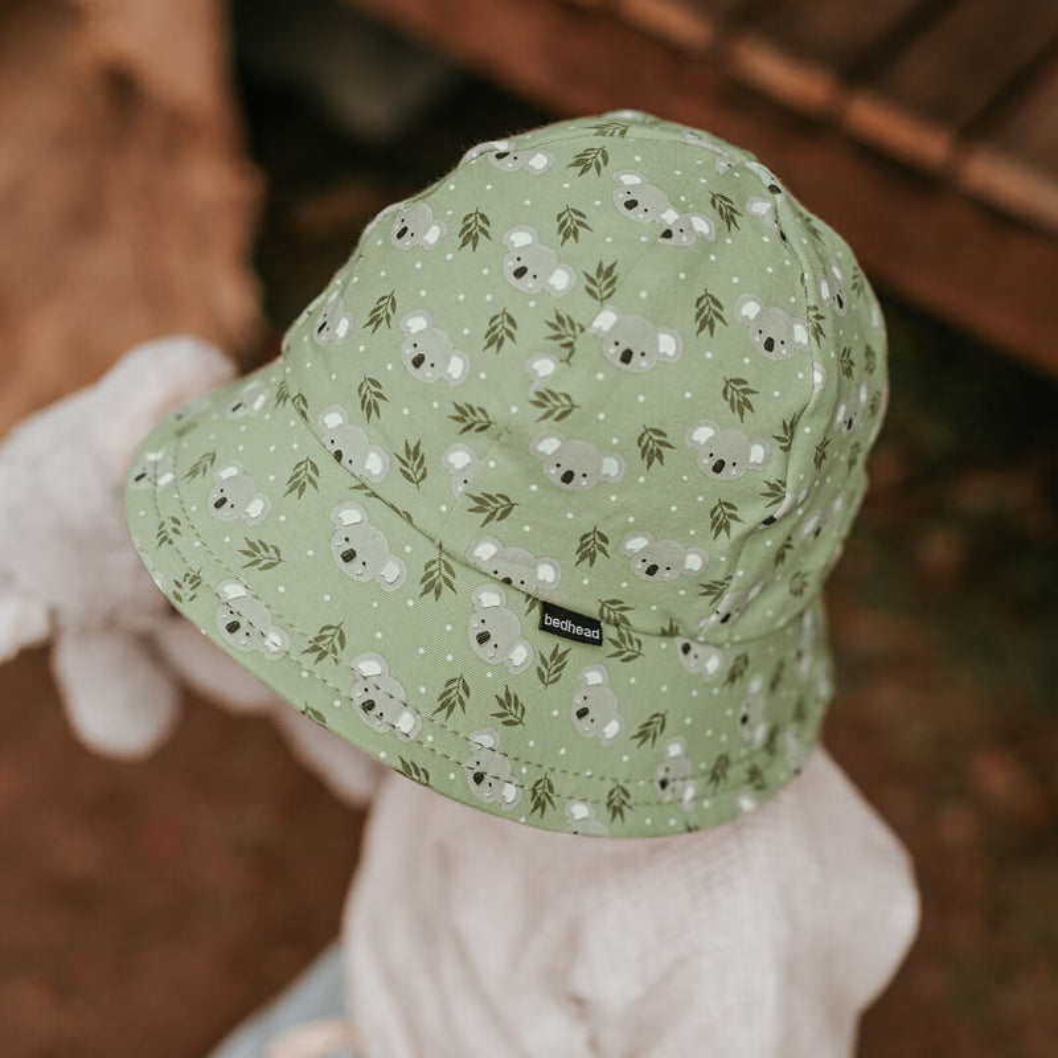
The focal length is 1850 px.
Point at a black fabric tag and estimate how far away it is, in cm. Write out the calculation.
Location: (570, 624)
Edges: (540, 612), (602, 636)
Size in pixels = sqrt((602 - 540)**2 + (636 - 612)**2) = 66 px
Actual size ~ 2.0 cm
Depth = focal length * actual size / size in pixels = 1850 * 2.0 / 66 = 56.1 cm
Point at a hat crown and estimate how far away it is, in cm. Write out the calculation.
Location: (606, 376)
Edges: (336, 281), (860, 466)
Size in pixels = sqrt((860 - 336)**2 + (466 - 281)**2) = 556 px
Actual size ~ 16.0 cm
Depth = focal length * actual size / size in pixels = 1850 * 16.0 / 556 = 53.2 cm
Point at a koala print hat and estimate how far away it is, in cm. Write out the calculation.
Location: (549, 482)
Edges: (290, 698), (840, 238)
Size in pixels = sqrt((840 - 290)**2 + (698 - 238)**2) = 717 px
Actual size ~ 21.3 cm
Depth = focal length * actual size / size in pixels = 1850 * 21.3 / 717 = 55.0 cm
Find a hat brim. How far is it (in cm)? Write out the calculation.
Location: (427, 655)
Edges: (131, 486), (771, 792)
Size in pixels = sqrt((771 - 131)**2 + (792 - 486)**2) = 709 px
Actual size ~ 21.5 cm
Depth = focal length * actual size / size in pixels = 1850 * 21.5 / 709 = 56.1 cm
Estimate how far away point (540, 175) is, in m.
0.532
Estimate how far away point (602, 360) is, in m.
0.520
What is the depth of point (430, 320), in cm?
53.4
